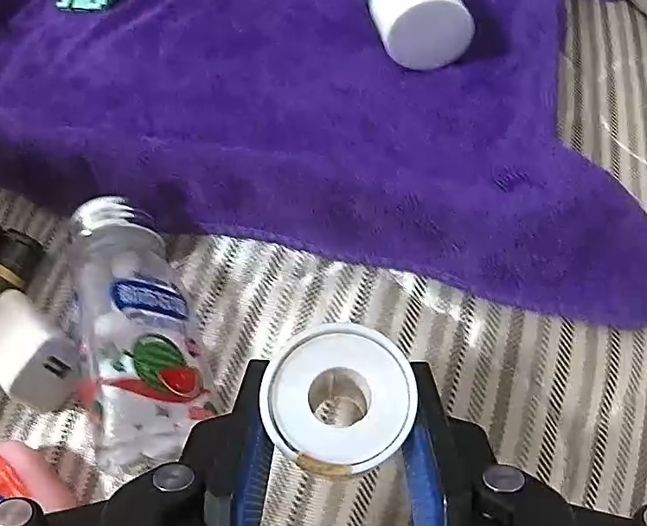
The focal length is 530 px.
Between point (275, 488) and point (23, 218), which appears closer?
point (275, 488)

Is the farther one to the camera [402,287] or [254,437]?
[402,287]

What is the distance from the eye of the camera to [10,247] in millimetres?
183

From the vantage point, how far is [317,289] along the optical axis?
0.553 feet

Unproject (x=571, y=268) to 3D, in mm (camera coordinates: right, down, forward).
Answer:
(70, 2, 139)

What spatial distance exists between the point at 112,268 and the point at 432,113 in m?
0.126

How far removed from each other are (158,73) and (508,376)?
0.627 ft

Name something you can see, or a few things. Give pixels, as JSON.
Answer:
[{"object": "white roll", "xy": [339, 407]}]

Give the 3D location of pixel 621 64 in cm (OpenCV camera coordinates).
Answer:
(13.6, -9.0, 20.4)

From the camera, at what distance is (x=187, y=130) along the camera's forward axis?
20.4 cm

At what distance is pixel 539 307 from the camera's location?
15.1 cm

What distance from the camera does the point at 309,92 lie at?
205 millimetres

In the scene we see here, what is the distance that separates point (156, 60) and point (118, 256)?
0.124 metres

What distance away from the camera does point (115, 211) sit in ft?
0.518

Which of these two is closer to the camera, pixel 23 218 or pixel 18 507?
pixel 18 507

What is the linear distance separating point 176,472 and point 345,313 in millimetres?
90

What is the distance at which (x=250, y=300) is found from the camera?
169 mm

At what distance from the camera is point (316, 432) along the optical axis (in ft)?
0.307
